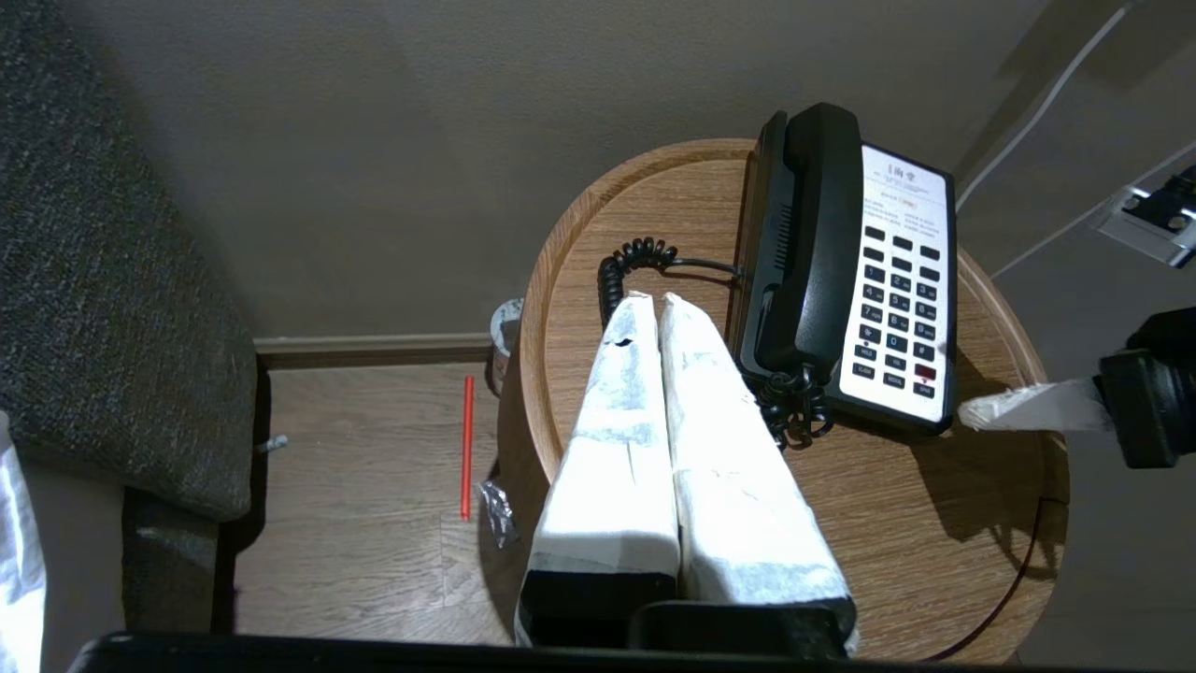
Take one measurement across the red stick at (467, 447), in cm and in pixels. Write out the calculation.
Physical size ≈ 23.9 cm
Endpoints: (465, 520), (469, 376)
Size in pixels = √((469 - 465)² + (520 - 376)²) = 144 px
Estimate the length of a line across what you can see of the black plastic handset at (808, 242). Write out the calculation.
Physical size ≈ 8.1 cm
Endpoints: (739, 234), (858, 248)
Size in pixels = √((858 - 739)² + (248 - 234)²) = 120 px
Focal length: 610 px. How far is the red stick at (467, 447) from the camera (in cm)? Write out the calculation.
Distance = focal length · physical size / size in pixels = 610 · 23.9 / 144 = 101.2 cm
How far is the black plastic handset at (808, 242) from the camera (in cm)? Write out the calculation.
Distance = focal length · physical size / size in pixels = 610 · 8.1 / 120 = 41.2 cm
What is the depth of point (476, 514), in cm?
91.5
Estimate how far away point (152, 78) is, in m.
0.46
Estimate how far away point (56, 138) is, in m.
0.37
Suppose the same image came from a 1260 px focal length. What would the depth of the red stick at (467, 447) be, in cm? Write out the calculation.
Distance = focal length · physical size / size in pixels = 1260 · 23.9 / 144 = 209.1 cm
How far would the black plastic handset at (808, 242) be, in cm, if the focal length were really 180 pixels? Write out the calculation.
Distance = focal length · physical size / size in pixels = 180 · 8.1 / 120 = 12.2 cm
